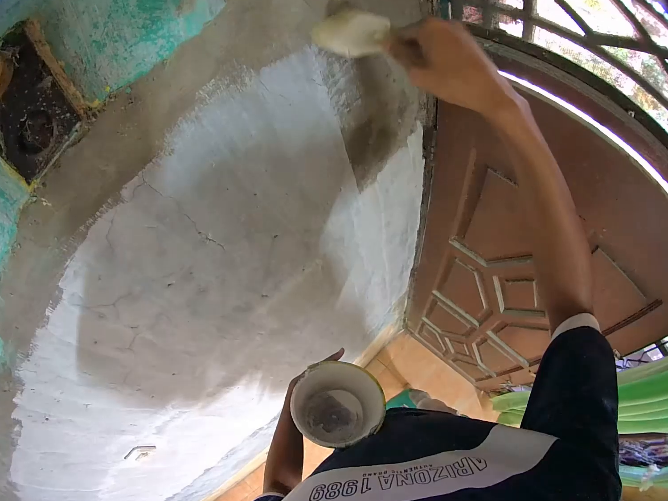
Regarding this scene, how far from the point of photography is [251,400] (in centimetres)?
72.3

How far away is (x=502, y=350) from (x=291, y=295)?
3.583 feet

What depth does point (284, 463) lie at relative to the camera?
392 mm

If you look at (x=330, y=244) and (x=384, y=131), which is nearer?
(x=384, y=131)

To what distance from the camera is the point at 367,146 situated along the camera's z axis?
0.478 metres

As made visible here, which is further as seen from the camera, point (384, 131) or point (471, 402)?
point (471, 402)

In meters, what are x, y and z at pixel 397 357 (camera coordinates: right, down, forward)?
(0.477, 0.790, 1.899)

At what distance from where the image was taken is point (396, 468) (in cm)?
23.2

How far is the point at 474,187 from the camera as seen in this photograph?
0.608 m

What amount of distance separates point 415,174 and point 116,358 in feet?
2.467

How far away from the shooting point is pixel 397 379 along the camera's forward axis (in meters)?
1.764

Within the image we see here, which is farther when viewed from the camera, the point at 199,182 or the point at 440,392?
the point at 440,392

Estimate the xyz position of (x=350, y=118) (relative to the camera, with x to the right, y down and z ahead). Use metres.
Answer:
(0.027, -0.211, 0.401)

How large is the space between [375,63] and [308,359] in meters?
0.849

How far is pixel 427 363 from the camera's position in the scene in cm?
186.4

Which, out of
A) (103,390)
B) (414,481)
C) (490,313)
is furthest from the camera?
(490,313)

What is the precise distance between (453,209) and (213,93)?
2.196 feet

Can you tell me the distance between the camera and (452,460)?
0.215 m

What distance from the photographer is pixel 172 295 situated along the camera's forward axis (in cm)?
32.4

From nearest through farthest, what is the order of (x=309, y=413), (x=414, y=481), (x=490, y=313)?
(x=414, y=481) < (x=309, y=413) < (x=490, y=313)

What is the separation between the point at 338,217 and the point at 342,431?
0.481 meters

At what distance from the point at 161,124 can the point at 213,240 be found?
6.81 inches

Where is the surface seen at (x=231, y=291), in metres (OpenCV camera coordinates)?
(-0.164, 0.065, 0.416)
